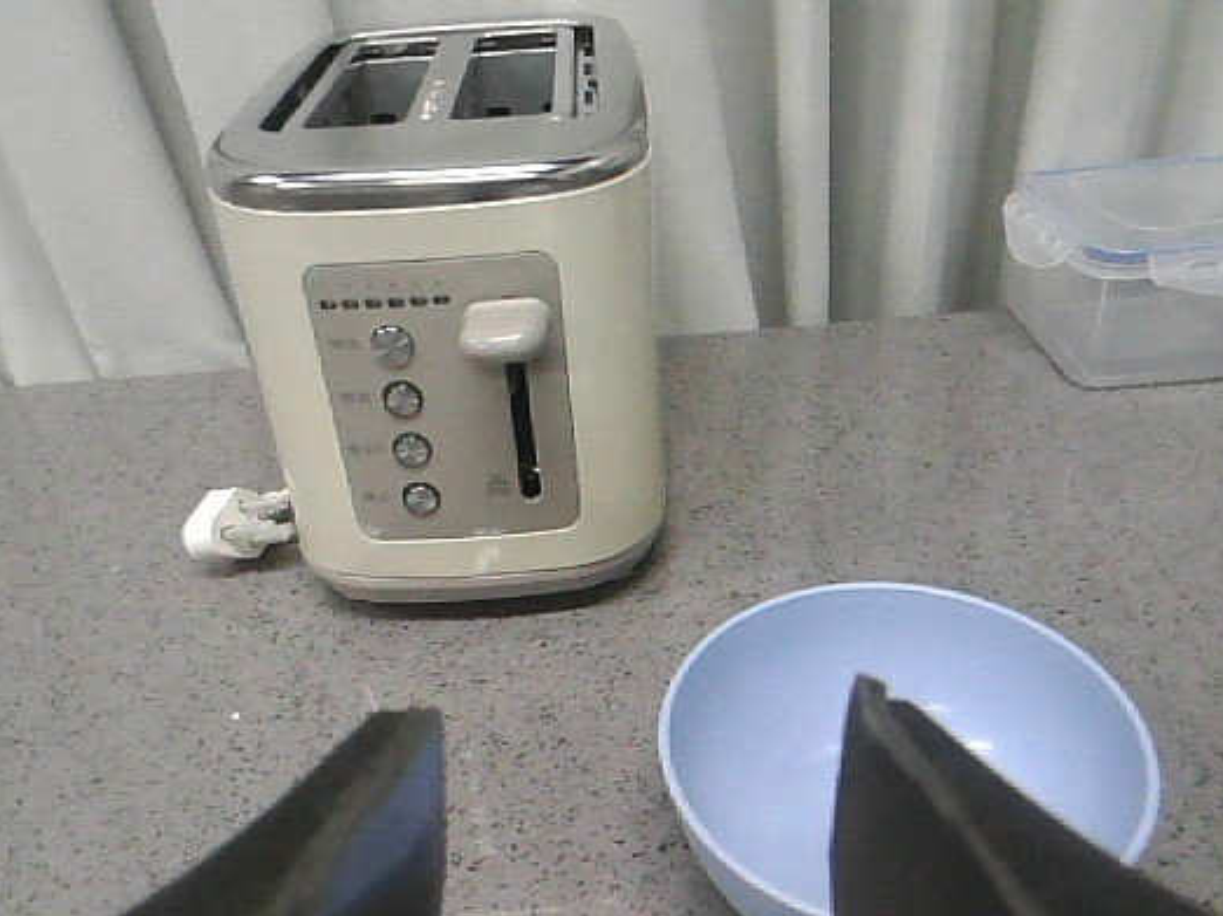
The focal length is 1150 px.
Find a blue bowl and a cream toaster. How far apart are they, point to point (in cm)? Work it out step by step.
Blue bowl: at (755, 703), depth ≈ 37.0 cm
Cream toaster: at (432, 188), depth ≈ 35.9 cm
Offset in the image plane ≈ 19.2 cm
Depth offset = 37.0 − 35.9 = 1.1 cm
Straight-line distance = √(offset in the image plane² + depth offset²) = √(19.2² + 1.1²) = 19.2 cm
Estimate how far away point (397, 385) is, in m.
0.395
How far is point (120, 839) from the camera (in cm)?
37.7
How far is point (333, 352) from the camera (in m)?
0.389
